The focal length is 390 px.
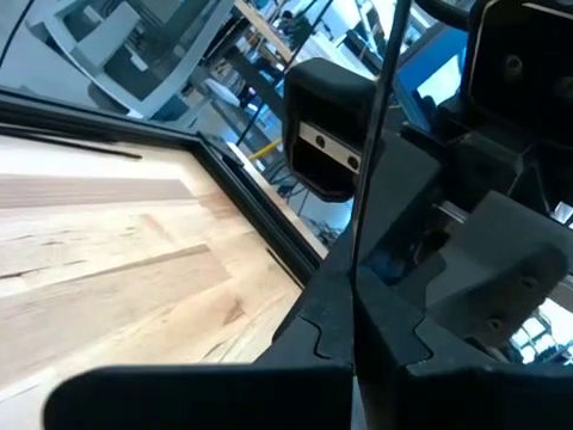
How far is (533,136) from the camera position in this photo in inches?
5.34

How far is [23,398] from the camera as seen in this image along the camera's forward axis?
18.1cm

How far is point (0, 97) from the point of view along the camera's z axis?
29.5 cm

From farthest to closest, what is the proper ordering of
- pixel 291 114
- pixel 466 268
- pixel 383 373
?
1. pixel 291 114
2. pixel 466 268
3. pixel 383 373

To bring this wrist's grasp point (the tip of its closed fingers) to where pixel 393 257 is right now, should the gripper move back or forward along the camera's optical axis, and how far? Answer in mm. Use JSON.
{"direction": "forward", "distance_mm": 31}

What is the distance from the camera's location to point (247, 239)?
1.539ft

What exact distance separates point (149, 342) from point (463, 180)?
21.3 centimetres

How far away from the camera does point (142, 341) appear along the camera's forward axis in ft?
0.827

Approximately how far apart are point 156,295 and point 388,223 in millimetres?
214

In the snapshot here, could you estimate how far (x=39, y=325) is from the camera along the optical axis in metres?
0.212

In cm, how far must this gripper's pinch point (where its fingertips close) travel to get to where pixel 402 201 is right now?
4.2

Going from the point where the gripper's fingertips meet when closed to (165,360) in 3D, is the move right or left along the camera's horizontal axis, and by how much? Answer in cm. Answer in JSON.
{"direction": "left", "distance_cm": 9.6}

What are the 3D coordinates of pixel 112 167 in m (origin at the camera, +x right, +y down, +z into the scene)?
(-0.159, -0.043, 0.368)

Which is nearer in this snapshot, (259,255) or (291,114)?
(291,114)

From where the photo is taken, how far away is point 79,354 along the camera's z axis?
0.215 m

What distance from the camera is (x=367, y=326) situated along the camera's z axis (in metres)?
0.079

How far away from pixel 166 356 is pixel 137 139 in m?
0.263

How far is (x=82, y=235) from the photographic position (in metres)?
0.280

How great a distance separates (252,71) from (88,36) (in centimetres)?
171.6

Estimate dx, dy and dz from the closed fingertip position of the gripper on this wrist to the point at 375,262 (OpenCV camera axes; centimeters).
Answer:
(1.2, -0.4, 2.2)

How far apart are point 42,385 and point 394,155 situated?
193mm

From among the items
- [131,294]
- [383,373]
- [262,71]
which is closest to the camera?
[383,373]

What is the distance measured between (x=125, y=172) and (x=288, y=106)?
0.822 ft

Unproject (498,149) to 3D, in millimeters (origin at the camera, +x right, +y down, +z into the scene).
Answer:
(78, -24, 137)

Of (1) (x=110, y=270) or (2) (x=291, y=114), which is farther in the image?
(1) (x=110, y=270)

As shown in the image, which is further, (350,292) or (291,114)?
(291,114)

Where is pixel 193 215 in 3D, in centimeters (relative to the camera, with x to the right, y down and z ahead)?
(-9.7, 0.1, 41.8)
